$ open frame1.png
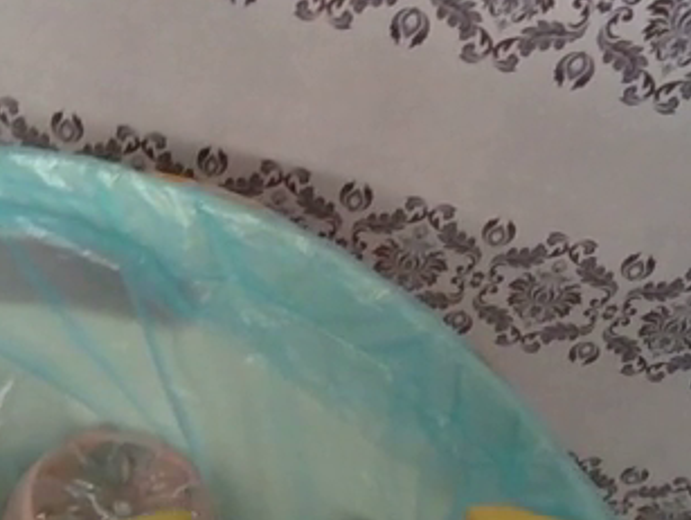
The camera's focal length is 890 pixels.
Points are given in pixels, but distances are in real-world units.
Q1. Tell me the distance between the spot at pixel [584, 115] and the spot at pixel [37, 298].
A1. Measured point to point, the spot at pixel [584, 115] and the spot at pixel [37, 298] are 199 mm apart.

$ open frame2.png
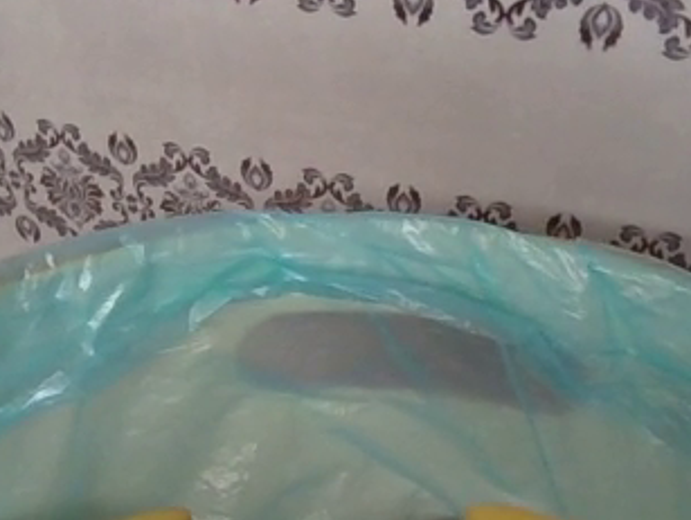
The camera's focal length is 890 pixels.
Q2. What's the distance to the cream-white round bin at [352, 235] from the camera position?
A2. The camera's distance to the cream-white round bin at [352, 235] comes out to 215 mm.

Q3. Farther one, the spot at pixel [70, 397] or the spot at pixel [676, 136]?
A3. Between the spot at pixel [70, 397] and the spot at pixel [676, 136], the one lying at greater depth is the spot at pixel [676, 136].

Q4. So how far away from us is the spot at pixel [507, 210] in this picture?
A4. In this image, the depth of the spot at pixel [507, 210] is roughly 322 mm.

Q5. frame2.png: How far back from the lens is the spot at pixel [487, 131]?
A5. The spot at pixel [487, 131] appears at a camera distance of 304 mm.

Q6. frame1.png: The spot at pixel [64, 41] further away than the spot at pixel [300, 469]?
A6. Yes

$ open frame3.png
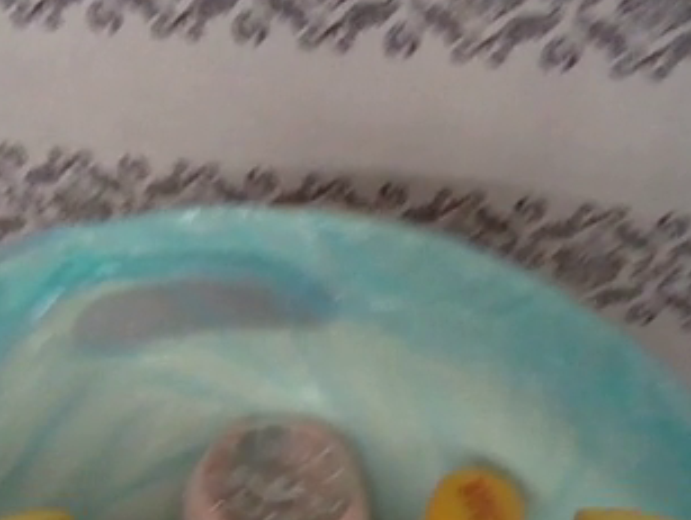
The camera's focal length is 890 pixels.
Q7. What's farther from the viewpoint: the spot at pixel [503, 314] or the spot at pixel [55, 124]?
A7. Given the spot at pixel [503, 314] and the spot at pixel [55, 124], the farther one from the lens is the spot at pixel [55, 124].

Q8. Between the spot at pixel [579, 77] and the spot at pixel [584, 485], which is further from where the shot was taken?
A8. Depth comparison of the spot at pixel [584, 485] and the spot at pixel [579, 77]: the farther is the spot at pixel [579, 77].

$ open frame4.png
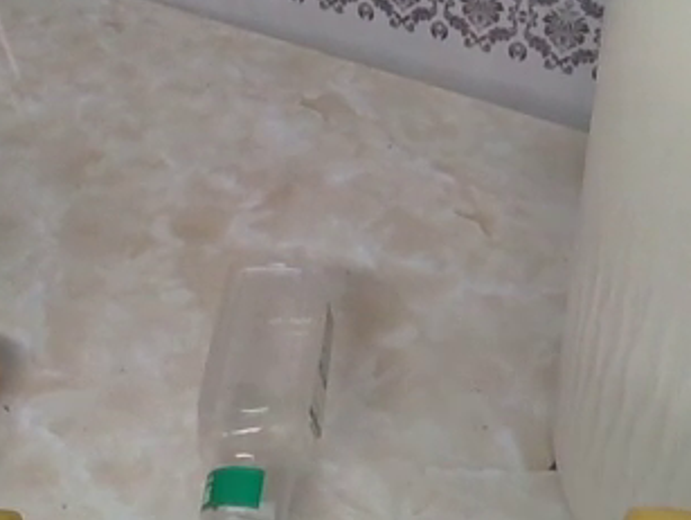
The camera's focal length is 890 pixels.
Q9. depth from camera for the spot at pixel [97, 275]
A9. The spot at pixel [97, 275] lies at roughly 549 mm from the camera.

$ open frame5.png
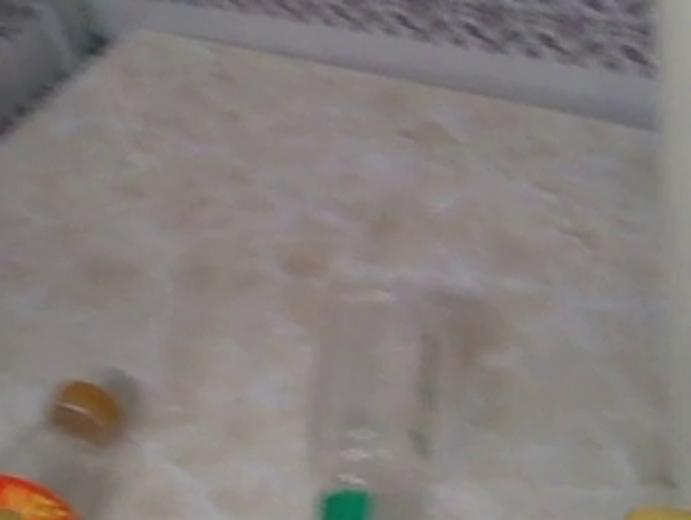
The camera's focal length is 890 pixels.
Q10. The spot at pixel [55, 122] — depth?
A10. The z-distance from the camera to the spot at pixel [55, 122] is 781 mm.

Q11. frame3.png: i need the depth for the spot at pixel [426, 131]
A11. Looking through the camera, the spot at pixel [426, 131] is about 363 mm away.

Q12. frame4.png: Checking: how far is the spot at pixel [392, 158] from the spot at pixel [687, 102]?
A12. The vector from the spot at pixel [392, 158] to the spot at pixel [687, 102] has a length of 388 mm.

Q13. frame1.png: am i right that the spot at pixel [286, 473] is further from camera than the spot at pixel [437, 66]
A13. No

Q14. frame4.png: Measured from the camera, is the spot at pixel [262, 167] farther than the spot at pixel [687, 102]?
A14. Yes

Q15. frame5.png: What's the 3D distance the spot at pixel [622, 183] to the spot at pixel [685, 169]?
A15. Measured point to point, the spot at pixel [622, 183] and the spot at pixel [685, 169] are 319 mm apart.

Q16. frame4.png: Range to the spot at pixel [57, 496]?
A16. The camera's distance to the spot at pixel [57, 496] comes out to 450 mm.

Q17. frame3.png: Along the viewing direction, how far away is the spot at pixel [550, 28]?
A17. The spot at pixel [550, 28] sits 322 mm from the camera.

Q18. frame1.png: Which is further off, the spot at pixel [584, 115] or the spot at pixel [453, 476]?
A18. Ranking the spot at pixel [584, 115] and the spot at pixel [453, 476] by depth, the farther comes out as the spot at pixel [584, 115].

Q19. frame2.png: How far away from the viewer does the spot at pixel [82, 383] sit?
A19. The spot at pixel [82, 383] is at a depth of 203 mm.

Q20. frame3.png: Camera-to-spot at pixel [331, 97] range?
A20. The scene depth at the spot at pixel [331, 97] is 358 mm.

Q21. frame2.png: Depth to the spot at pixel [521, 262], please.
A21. The picture puts the spot at pixel [521, 262] at a depth of 211 mm.

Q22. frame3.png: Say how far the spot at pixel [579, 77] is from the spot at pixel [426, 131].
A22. The real-world distance between the spot at pixel [579, 77] and the spot at pixel [426, 131] is approximately 64 mm.

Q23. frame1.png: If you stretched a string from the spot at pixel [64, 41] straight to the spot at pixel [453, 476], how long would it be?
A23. The spot at pixel [64, 41] and the spot at pixel [453, 476] are 212 mm apart.

